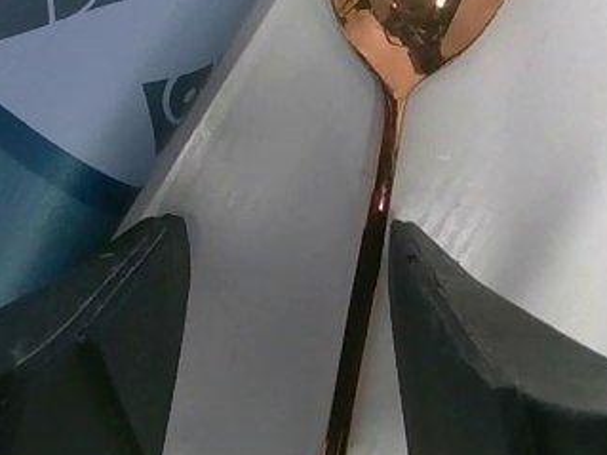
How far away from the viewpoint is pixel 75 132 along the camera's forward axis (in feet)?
0.436

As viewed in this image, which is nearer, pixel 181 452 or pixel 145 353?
pixel 145 353

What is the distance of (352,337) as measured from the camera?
15.7 cm

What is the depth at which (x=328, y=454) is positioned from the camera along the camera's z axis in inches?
6.30

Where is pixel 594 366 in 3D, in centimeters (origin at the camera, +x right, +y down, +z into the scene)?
(3.0, 1.4, 7.8)

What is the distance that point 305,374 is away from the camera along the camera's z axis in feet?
0.517

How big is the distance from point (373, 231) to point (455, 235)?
0.057ft

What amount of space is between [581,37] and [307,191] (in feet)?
0.217

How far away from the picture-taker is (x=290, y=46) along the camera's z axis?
148 millimetres

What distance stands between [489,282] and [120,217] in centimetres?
7.7

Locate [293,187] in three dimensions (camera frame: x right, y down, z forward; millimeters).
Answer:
(-2, -8, 152)

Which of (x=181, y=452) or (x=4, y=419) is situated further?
(x=181, y=452)

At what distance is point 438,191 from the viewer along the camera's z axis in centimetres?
15.5

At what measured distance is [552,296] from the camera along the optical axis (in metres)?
0.160

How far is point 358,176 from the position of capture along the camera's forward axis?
153 millimetres

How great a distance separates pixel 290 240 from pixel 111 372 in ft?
0.201

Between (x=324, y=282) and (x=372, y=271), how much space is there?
0.010 m

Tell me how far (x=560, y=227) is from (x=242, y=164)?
68mm

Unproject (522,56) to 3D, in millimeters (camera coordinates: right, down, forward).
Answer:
(46, -36, 152)

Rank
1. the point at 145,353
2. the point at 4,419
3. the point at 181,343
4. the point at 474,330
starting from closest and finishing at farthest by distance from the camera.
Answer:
the point at 4,419 → the point at 474,330 → the point at 145,353 → the point at 181,343

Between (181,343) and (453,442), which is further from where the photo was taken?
(181,343)

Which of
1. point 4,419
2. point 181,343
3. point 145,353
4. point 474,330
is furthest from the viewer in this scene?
point 181,343

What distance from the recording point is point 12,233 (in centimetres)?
13.8
